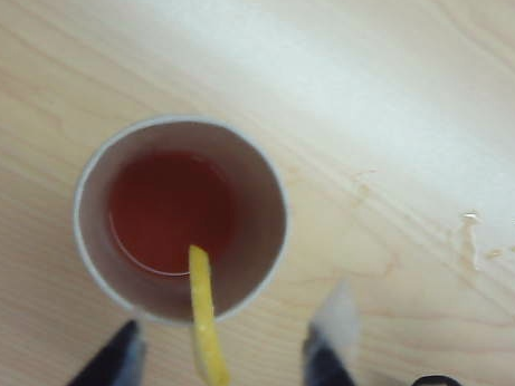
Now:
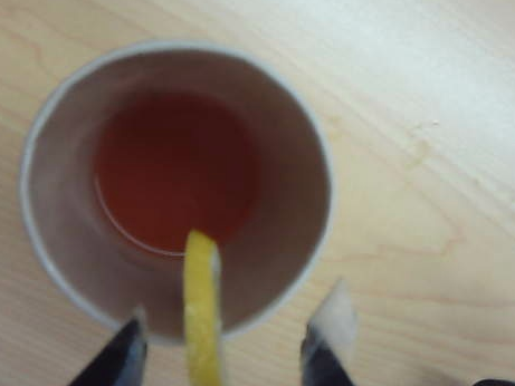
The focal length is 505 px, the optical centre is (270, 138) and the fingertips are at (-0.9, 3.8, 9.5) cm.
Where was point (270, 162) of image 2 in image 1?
[243, 203]
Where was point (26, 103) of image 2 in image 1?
[48, 161]
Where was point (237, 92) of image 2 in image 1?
[218, 150]
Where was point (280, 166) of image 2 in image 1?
[251, 205]
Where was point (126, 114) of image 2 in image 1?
[134, 166]
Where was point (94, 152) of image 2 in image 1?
[109, 196]
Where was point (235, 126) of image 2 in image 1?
[215, 177]
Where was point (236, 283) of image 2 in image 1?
[217, 288]
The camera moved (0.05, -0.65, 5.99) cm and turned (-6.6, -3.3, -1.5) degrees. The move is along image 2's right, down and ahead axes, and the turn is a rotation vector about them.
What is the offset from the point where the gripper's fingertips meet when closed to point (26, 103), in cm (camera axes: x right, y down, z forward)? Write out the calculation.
Same point in image 1: (48, 161)
Lens distortion: small
Corrected for the turn = (48, 161) rotated by (6.6, 3.3, 1.5) degrees = (82, 98)
Parallax in x = 82 - 26 = 56 px
Pixels from centre = 82 - 270 = -188 px
Depth = (focal length * move right - pixels from centre * move ahead) / parallax = (505 * 0.05 - (-188) * 5.99) / 56 = (25.25 - (-1126.12)) / 56 = 1151.37 / 56 = 20.6 cm
Right of the camera = (x - centre x) * depth / focal length = (26 - 270) * 20.6 / 505 = -10.0 cm
Down from the camera = (y - centre y) * depth / focal length = (103 - 138) * 20.6 / 505 = -1.4 cm
From the fingertips = (right, down, depth) - fingertips = (-10.0, -1.4, 20.6) - (-0.9, 3.8, 9.5) = (-9.1, -5.2, 11.1) cm
Is that point where the fingertips would close? no
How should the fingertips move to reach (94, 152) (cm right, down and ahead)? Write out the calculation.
Same point in image 1: (109, 196)
Lens distortion: small
Corrected for the turn = (109, 196) rotated by (6.6, 3.3, 1.5) degrees = (141, 133)
Parallax in x = 141 - 94 = 47 px
Pixels from centre = 141 - 270 = -129 px
Depth = (focal length * move right - pixels from centre * move ahead) / parallax = (505 * 0.05 - (-129) * 5.99) / 47 = (25.25 - (-772.71)) / 47 = 797.96 / 47 = 17.0 cm
Right of the camera = (x - centre x) * depth / focal length = (94 - 270) * 17.0 / 505 = -5.9 cm
Down from the camera = (y - centre y) * depth / focal length = (152 - 138) * 17.0 / 505 = 0.5 cm
From the fingertips = (right, down, depth) - fingertips = (-5.9, 0.5, 17.0) - (-0.9, 3.8, 9.5) = (-5.0, -3.3, 7.5) cm
Is that point where the fingertips would close? no
